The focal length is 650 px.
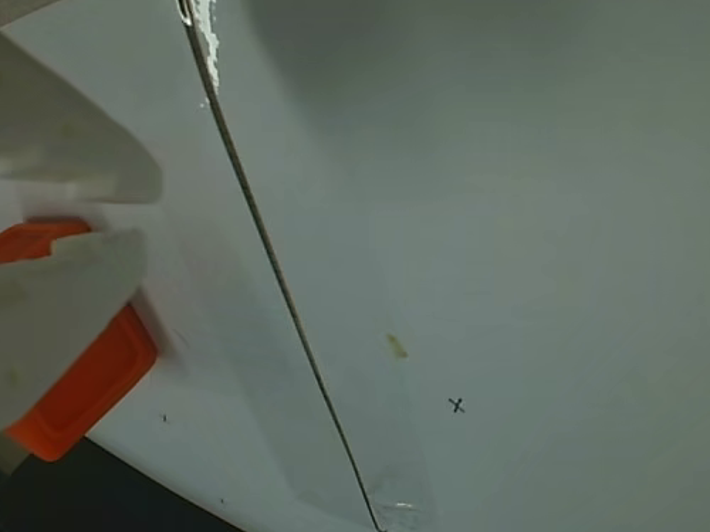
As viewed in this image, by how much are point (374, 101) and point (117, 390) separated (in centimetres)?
10.6

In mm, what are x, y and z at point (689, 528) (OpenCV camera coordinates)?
(60, 47, 96)

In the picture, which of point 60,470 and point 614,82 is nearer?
point 614,82

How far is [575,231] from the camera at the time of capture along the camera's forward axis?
0.253ft

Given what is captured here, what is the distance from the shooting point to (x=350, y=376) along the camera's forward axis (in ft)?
0.398

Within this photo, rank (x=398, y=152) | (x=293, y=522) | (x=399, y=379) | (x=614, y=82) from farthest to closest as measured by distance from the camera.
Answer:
(x=293, y=522) > (x=399, y=379) > (x=398, y=152) > (x=614, y=82)

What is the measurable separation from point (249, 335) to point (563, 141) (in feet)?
0.270

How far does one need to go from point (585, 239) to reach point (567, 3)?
0.098 ft

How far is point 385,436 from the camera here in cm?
12.7

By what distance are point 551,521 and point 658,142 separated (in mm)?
82

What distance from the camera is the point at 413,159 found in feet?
0.277

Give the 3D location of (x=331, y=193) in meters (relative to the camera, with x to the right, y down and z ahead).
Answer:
(-0.003, -0.011, 0.096)

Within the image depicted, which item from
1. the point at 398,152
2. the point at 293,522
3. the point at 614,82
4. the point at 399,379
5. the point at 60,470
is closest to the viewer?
the point at 614,82

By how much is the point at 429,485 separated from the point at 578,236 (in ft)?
0.242

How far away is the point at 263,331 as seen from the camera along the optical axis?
5.08 inches

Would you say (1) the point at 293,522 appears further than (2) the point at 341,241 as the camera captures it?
Yes

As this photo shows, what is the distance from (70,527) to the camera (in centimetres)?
22.9

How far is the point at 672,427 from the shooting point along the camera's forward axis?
8.6cm

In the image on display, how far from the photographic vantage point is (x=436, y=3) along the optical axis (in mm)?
69

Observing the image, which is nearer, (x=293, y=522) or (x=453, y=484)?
(x=453, y=484)

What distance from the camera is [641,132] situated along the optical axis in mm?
65

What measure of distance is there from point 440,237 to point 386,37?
2.9 cm

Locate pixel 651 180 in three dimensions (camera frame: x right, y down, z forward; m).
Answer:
(0.034, -0.010, 0.067)
